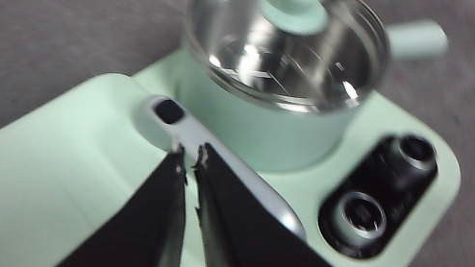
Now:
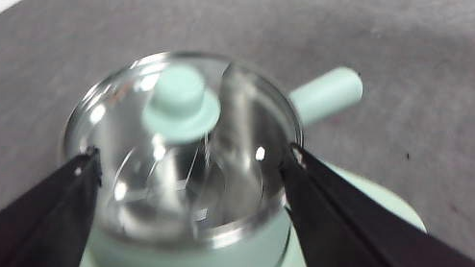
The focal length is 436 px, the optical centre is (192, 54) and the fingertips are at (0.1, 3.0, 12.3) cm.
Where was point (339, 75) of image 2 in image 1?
[428, 25]
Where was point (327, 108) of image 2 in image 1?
[410, 50]
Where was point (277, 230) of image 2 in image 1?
[337, 124]
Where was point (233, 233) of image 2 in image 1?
[307, 107]
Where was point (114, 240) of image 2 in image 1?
[218, 79]
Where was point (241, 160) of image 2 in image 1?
[315, 73]
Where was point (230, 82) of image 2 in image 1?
[332, 6]
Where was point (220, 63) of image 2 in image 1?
out of view
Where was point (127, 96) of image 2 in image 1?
out of view
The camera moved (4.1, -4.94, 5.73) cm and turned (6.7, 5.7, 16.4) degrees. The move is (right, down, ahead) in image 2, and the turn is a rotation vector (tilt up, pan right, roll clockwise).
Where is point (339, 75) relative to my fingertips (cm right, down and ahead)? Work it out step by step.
Match in image 1: (428, 25)
Lens distortion: small
Without the rotation = (428, 25) rotated by (-6.7, -5.7, -16.4) degrees = (364, 20)
Shift in y = 20 − 75 = -55 px
Pixels from centre = 20 − 54 = -34 px
Depth = (focal length × move down − pixels from centre × move ahead) ÷ shift = (436 × (-4.94) − (-34) × 5.73) ÷ (-55) = (-2153.84 − (-194.82)) ÷ (-55) = -1959.02 ÷ (-55) = 35.6 cm
Right of the camera = (x − centre x) × depth ÷ focal length = (339 − 192) × 35.6 ÷ 436 = 12.0 cm
Down from the camera = (y − centre y) × depth ÷ focal length = (75 − 54) × 35.6 ÷ 436 = 1.7 cm
Offset = (right, down, depth) − fingertips = (12.0, 1.7, 35.6) − (0.1, 3.0, 12.3) = (11.9, -1.3, 23.3) cm
Is that point where the fingertips would close? no
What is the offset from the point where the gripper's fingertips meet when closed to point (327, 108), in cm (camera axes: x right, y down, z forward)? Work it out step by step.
Match in image 1: (410, 50)
Lens distortion: small
Without the rotation = (410, 50) rotated by (-6.7, -5.7, -16.4) degrees = (356, 47)
Shift in y = 47 − 108 = -61 px
Pixels from centre = 47 − 54 = -7 px
Depth = (focal length × move down − pixels from centre × move ahead) ÷ shift = (436 × (-4.94) − (-7) × 5.73) ÷ (-61) = (-2153.84 − (-40.11)) ÷ (-61) = -2113.73 ÷ (-61) = 34.7 cm
Right of the camera = (x − centre x) × depth ÷ focal length = (327 − 192) × 34.7 ÷ 436 = 10.7 cm
Down from the camera = (y − centre y) × depth ÷ focal length = (108 − 54) × 34.7 ÷ 436 = 4.3 cm
Offset = (right, down, depth) − fingertips = (10.7, 4.3, 34.7) − (0.1, 3.0, 12.3) = (10.6, 1.3, 22.4) cm
Is that point where the fingertips would close? no
